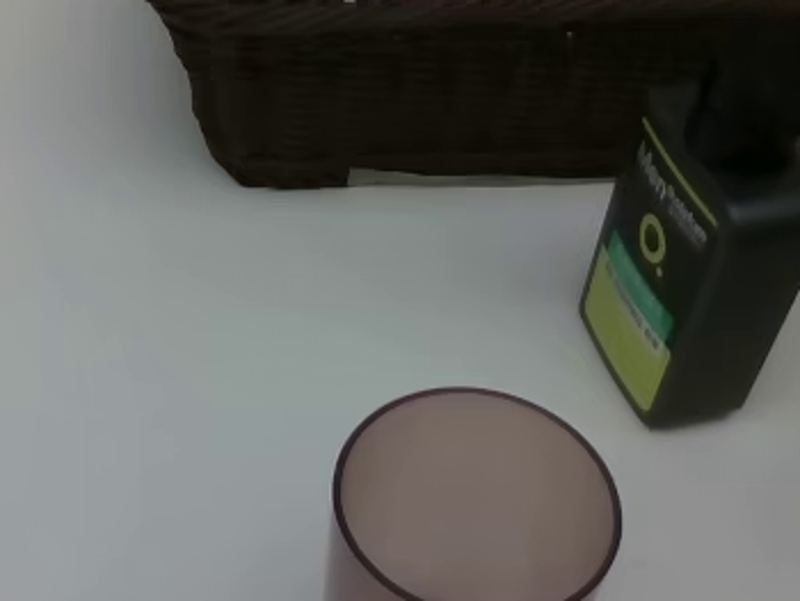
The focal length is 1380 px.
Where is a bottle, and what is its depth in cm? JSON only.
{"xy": [721, 213], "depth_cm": 39.1}
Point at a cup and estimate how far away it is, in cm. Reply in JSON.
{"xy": [476, 510], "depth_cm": 37.9}
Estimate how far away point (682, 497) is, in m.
0.446
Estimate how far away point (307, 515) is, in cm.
43.6
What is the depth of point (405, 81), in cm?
48.5
